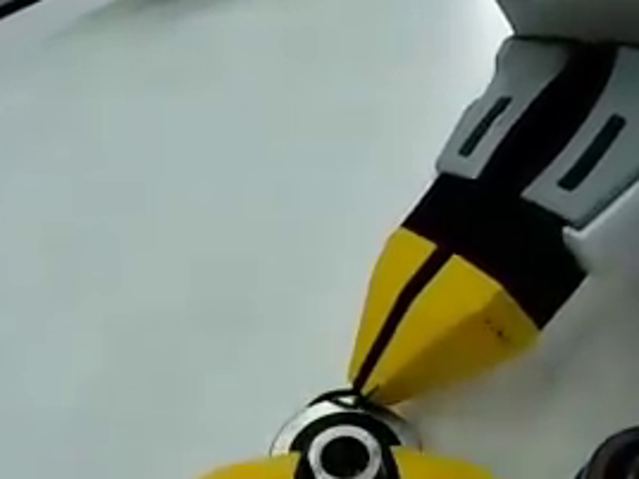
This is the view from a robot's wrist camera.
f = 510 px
Which is nearest the camera out of the point at (389, 437) and the point at (51, 151)? Return JSON. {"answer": "point at (389, 437)"}
I'm wondering how far the point at (389, 437) is from the point at (163, 363). Answer in m. Return JSON. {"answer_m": 0.091}
For this image, is the camera closer to the point at (349, 427) or not, when compared with the point at (163, 363)? Return JSON. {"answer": true}
What's the camera's distance to the point at (67, 48)? Answer in m. Return JSON. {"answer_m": 0.541}
